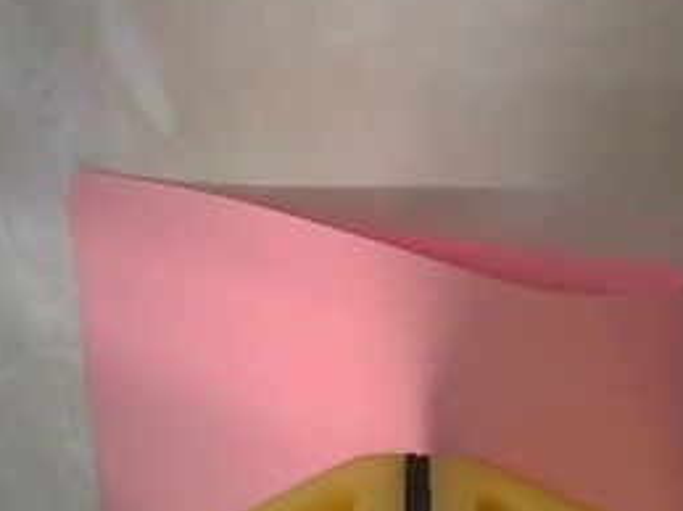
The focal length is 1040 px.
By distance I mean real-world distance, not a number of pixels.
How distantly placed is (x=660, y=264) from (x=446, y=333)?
0.077 ft

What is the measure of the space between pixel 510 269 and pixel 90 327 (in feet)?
0.26

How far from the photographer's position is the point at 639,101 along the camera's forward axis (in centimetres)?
7.4

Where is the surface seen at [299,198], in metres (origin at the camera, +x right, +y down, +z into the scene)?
(-0.004, -0.006, 0.107)

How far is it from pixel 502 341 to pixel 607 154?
0.02 m

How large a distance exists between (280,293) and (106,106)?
0.129 feet

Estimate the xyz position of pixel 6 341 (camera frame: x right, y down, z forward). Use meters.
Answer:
(-0.053, 0.013, 0.172)

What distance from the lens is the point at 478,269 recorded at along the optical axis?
90 millimetres

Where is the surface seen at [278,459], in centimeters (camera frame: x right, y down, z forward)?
(-0.7, 2.2, 11.9)

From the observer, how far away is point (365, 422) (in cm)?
10.6

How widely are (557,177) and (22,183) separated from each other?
99 millimetres

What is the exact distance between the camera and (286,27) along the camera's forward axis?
10.3 centimetres

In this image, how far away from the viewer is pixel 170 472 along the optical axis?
0.14 meters

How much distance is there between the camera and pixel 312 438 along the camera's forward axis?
0.371 feet

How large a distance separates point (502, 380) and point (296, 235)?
2.9 cm

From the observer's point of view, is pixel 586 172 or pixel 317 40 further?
pixel 317 40

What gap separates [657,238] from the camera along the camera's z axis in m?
0.08

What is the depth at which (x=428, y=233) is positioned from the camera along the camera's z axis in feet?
0.31

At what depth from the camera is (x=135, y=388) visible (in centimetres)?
14.2
